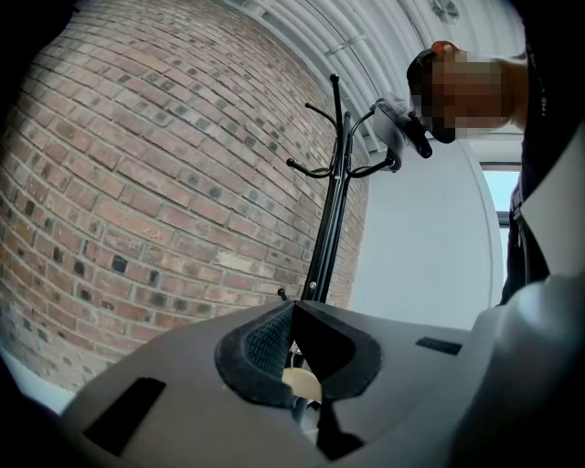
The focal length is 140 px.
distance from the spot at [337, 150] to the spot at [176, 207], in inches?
About 18.1 inches.
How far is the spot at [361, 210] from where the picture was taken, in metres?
Roughly 1.184 metres.
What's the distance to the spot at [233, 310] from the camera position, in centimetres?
It's about 42.6 centimetres away.
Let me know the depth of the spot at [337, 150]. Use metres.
Roughly 0.315 metres.
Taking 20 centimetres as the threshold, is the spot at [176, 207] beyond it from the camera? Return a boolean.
true
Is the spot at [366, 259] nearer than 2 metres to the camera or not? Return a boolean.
true
